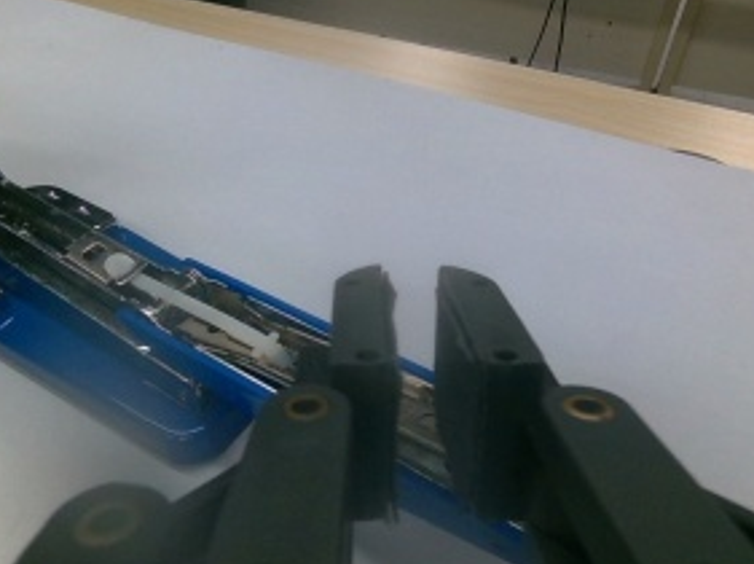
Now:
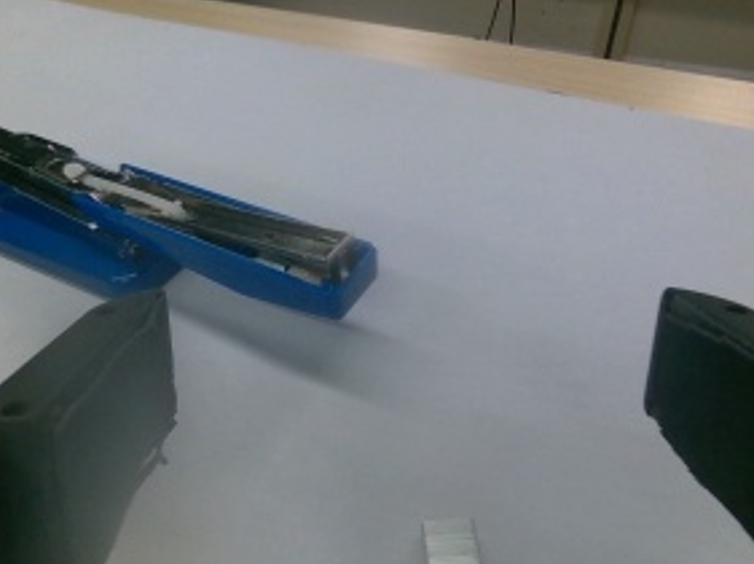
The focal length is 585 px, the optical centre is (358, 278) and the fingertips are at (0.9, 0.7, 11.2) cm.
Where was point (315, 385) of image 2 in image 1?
out of view
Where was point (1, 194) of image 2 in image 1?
[10, 277]
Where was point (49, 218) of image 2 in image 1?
[75, 321]
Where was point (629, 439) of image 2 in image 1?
out of view
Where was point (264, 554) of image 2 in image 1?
out of view
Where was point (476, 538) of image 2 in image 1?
out of view
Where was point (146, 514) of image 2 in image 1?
out of view
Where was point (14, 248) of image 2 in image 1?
[31, 362]
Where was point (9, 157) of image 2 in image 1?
[28, 231]
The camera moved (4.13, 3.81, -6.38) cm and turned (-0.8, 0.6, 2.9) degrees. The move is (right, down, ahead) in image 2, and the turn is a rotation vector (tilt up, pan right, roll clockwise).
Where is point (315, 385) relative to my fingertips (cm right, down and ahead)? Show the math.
Same point in image 1: out of view, so can't triangulate
Depth ≈ 18.1 cm
Right of the camera = (x − centre x) × depth / focal length = (315 − 358) × 18.1 / 585 = -1.3 cm
Down from the camera = (y − centre y) × depth / focal length = (385 − 278) × 18.1 / 585 = 3.3 cm
From the fingertips = (right, down, depth) − fingertips = (-1.3, 3.3, 18.1) − (0.9, 0.7, 11.2) = (-2.2, 2.6, 6.9) cm
Is that point where the fingertips would close? no
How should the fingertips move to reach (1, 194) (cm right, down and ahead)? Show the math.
Same point in image 1: (10, 277)
Lens distortion: small
Corrected for the turn = (10, 277) rotated by (0.8, -0.6, -2.9) degrees = (2, 287)
Parallax in y = 287 − 194 = 93 px
Pixels from centre = 287 − 278 = 9 px
Depth = (focal length × move down − pixels from centre × move ahead) / parallax = (585 × 3.81 − 9 × (-6.38)) / 93 = (2228.85 − (-57.42)) / 93 = 2286.27 / 93 = 24.6 cm
Right of the camera ≈ -15.2 cm
Down from the camera ≈ -3.5 cm
From the fingertips = (right, down, depth) − fingertips = (-15.2, -3.5, 24.6) − (0.9, 0.7, 11.2) = (-16.1, -4.2, 13.4) cm
Is that point where the fingertips would close? no
